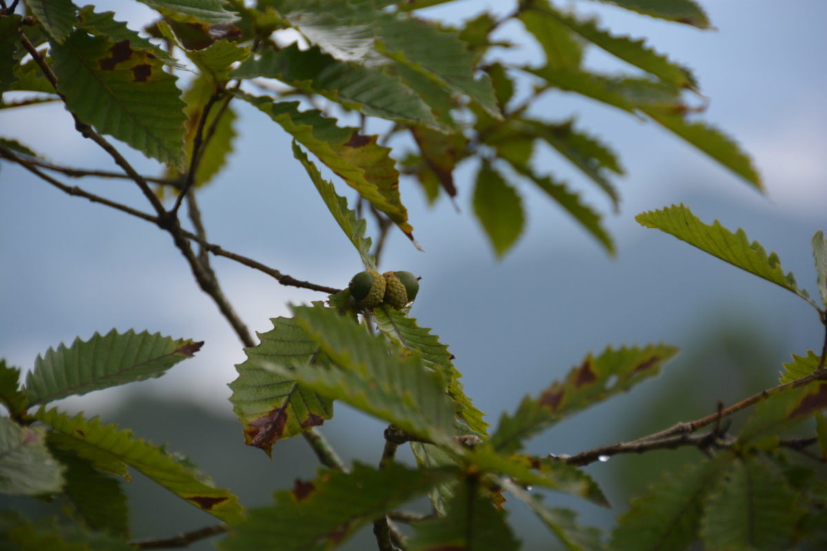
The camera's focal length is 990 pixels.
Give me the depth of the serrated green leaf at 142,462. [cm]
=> about 44.8 centimeters
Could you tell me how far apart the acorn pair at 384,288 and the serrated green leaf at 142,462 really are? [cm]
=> about 14.2 centimeters
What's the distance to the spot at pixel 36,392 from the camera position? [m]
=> about 0.488 meters
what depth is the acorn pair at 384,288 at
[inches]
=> about 19.7 inches
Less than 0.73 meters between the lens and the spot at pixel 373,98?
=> yes
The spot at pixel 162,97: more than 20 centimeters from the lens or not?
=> yes
